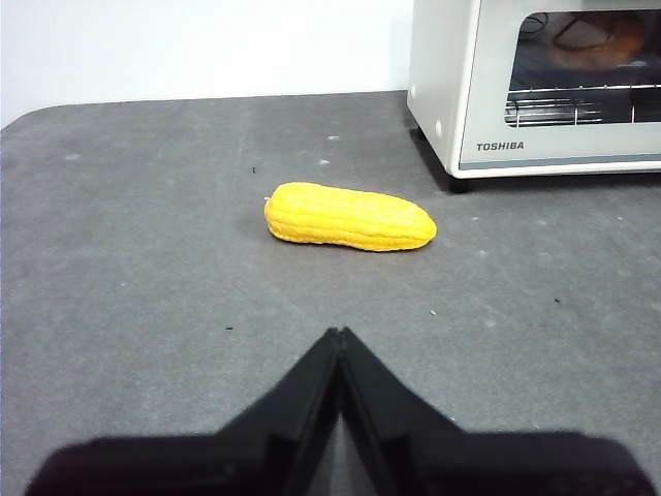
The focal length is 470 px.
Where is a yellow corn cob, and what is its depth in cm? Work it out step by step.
Location: (304, 212)
Opposite edges: (264, 208), (435, 227)
Apparent size = √((435 - 264)² + (227 - 208)²) = 172 px
Physical size ≈ 13.3 cm
Distance from the camera = focal length · physical size / apparent size = 470 · 13.3 / 172 = 36.3 cm
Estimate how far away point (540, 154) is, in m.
0.411
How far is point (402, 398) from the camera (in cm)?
8.9
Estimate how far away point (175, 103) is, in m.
0.703
